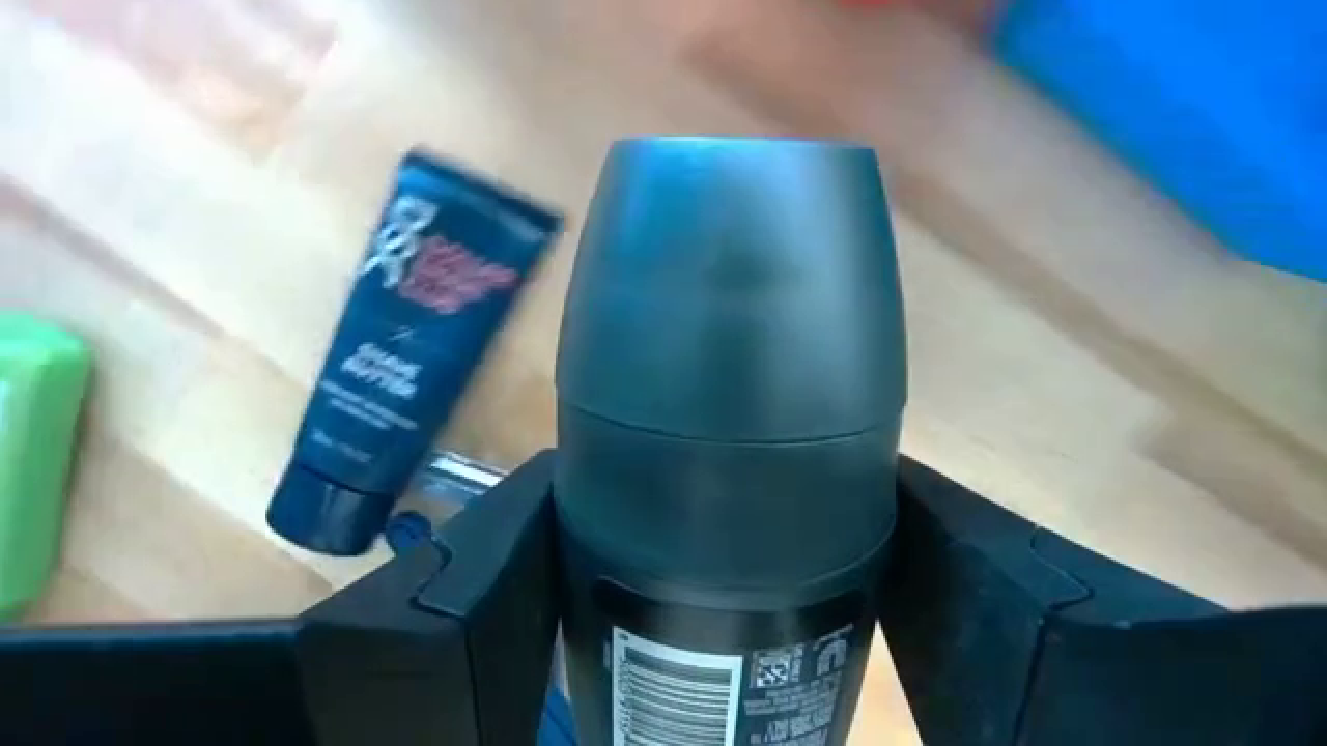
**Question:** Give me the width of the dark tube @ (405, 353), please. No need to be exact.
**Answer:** 36 millimetres

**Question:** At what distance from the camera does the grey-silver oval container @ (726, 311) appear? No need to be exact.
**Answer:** 71 millimetres

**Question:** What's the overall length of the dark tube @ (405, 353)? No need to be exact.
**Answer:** 104 millimetres

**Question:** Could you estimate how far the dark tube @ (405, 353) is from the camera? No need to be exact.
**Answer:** 171 millimetres

